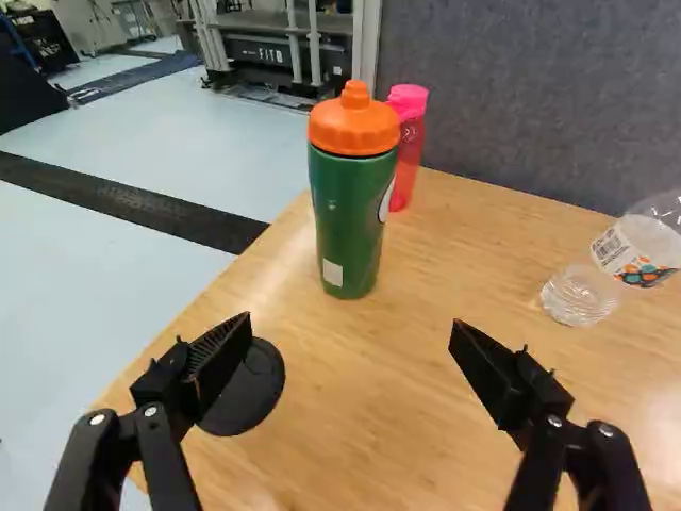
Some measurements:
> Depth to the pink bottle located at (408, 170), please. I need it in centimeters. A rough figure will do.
It's 38 cm away.
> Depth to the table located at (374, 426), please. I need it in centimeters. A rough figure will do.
It's 23 cm away.
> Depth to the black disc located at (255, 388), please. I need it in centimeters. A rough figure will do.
It's 25 cm away.
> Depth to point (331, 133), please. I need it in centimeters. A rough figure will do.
It's 17 cm away.
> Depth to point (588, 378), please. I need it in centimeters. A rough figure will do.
It's 27 cm away.
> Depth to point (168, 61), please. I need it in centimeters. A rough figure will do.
It's 368 cm away.
